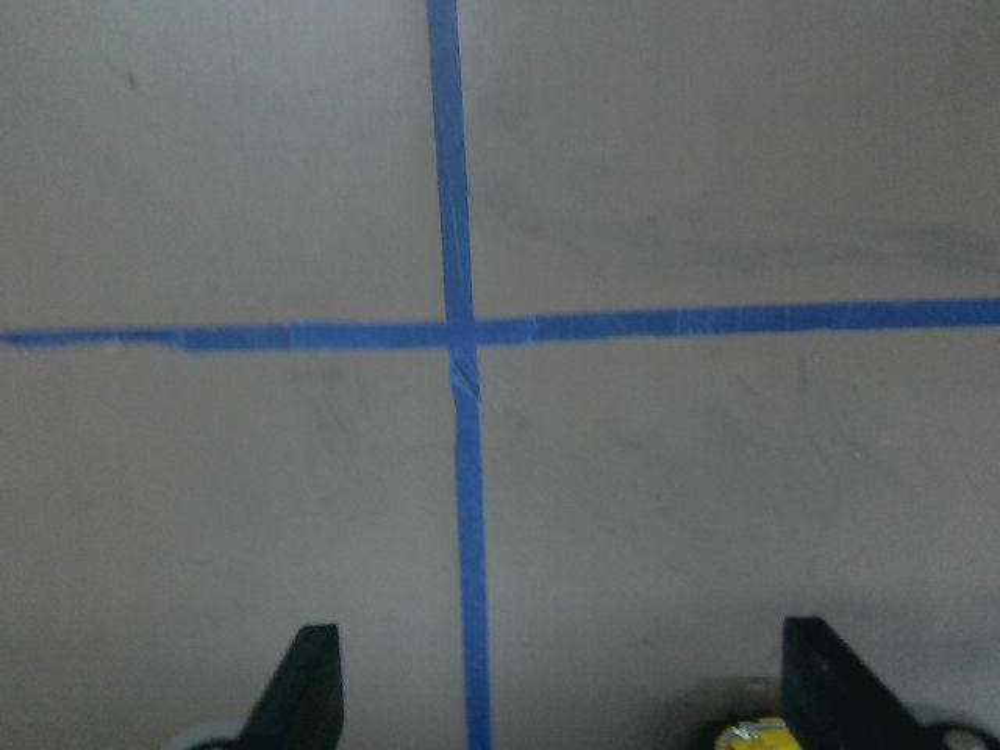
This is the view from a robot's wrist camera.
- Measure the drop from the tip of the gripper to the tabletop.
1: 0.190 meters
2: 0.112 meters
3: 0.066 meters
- 2: 0.112 meters
